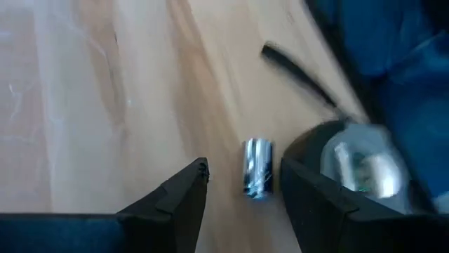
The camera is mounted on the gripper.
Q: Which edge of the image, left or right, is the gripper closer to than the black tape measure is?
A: left
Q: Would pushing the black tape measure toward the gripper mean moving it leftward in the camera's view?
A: yes
